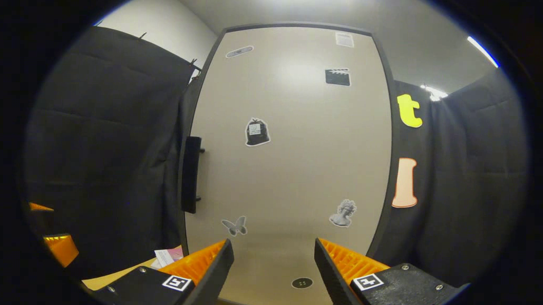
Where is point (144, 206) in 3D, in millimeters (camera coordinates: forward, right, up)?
(774, -797, -359)

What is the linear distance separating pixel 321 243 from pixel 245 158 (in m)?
0.188

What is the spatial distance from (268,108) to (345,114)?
127 mm

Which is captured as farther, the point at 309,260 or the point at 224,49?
the point at 224,49

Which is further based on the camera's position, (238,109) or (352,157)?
(238,109)

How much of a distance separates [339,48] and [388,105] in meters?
0.168

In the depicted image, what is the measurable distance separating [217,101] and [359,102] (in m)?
0.255

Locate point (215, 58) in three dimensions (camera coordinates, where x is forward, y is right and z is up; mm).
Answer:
(318, -127, 250)

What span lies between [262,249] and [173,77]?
143.6 cm

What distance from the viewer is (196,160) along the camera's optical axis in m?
0.251

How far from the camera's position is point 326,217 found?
0.236 meters

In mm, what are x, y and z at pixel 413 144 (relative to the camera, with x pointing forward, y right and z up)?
(793, 903, 88)

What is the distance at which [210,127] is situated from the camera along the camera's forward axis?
293 mm

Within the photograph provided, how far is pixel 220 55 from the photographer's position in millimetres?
317

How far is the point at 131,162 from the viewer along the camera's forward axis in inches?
29.48

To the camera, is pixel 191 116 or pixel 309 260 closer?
pixel 309 260

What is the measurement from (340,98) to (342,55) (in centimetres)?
12.5

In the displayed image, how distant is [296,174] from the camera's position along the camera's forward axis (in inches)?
10.01

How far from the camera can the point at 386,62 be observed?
0.235 meters

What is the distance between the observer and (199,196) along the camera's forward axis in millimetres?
278

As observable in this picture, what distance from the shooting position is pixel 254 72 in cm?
29.2
